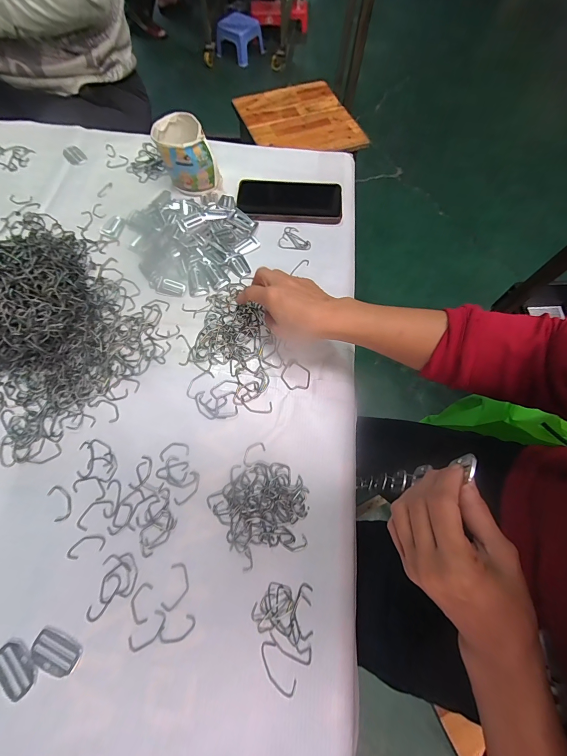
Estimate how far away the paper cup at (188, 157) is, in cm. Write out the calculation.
Edge pixels: (169, 113), (207, 192)
True size across the line of sight ≈ 13.8 cm
Apparent size = √((207 − 169)² + (192 − 113)²) = 88 px
Focal length ≈ 310 px
Depth = focal length × true size / apparent size = 310 × 13.8 / 88 = 48.6 cm
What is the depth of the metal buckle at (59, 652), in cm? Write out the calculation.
Edge pixels: (33, 641), (76, 664)
True size across the line of sight ≈ 4.6 cm
Apparent size = √((76 − 33)² + (664 − 641)²) = 49 px
Depth = focal length × true size / apparent size = 310 × 4.6 / 49 = 29.1 cm
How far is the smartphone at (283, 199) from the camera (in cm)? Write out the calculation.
Edge pixels: (237, 199), (341, 204)
True size across the line of sight ≈ 17.1 cm
Apparent size = √((341 − 237)² + (204 − 199)²) = 104 px
Depth = focal length × true size / apparent size = 310 × 17.1 / 104 = 51.0 cm
